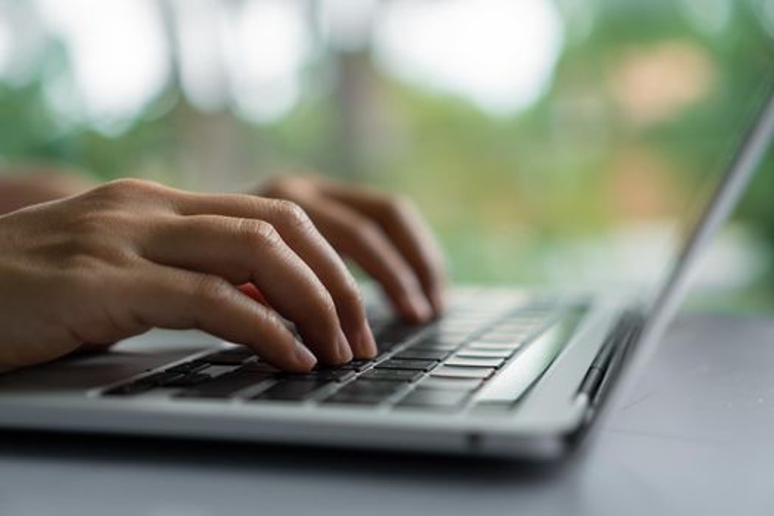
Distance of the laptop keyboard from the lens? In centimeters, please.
38.3 cm
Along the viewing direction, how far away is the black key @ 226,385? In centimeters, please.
35.6 cm
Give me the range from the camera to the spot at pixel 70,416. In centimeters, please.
33.5 cm
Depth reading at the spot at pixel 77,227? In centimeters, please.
38.1 cm
